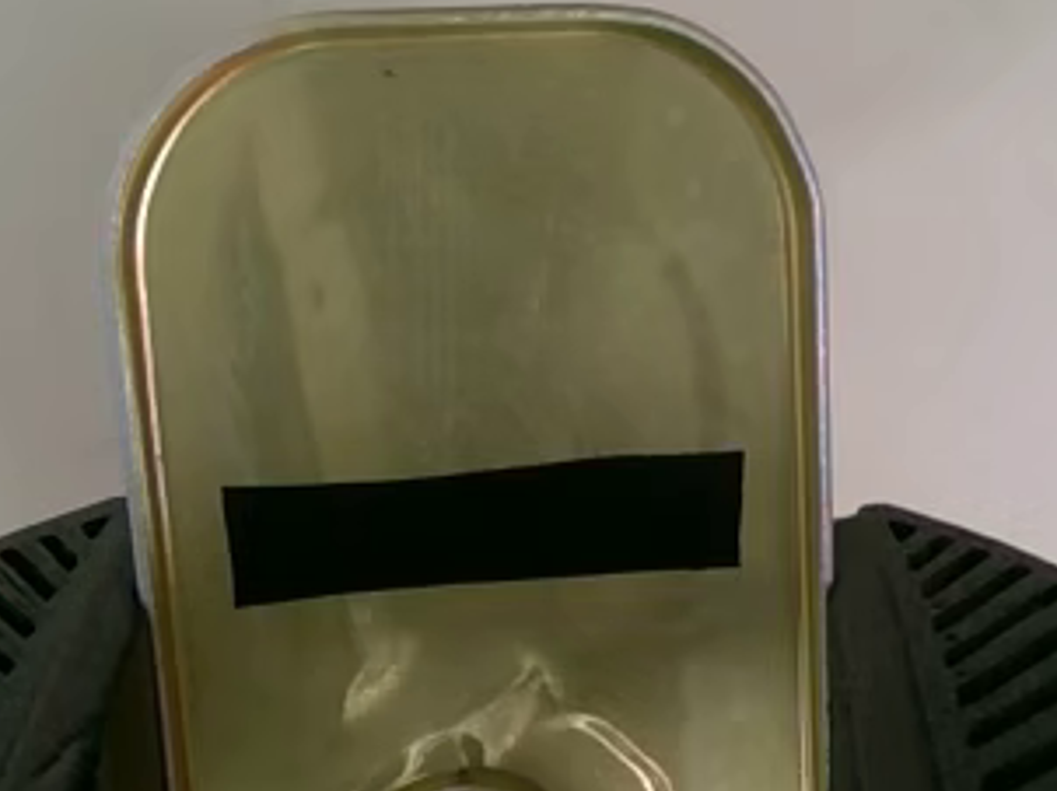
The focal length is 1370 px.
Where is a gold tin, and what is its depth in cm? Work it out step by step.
Pixel: (491, 302)
Edges: (155, 615), (820, 592)
Apparent size = sqrt((820 - 155)**2 + (615 - 592)**2) = 665 px
True size ~ 5.6 cm
Depth = focal length * true size / apparent size = 1370 * 5.6 / 665 = 11.5 cm
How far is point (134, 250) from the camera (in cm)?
11.0
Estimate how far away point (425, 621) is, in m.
0.115
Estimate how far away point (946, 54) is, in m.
0.203
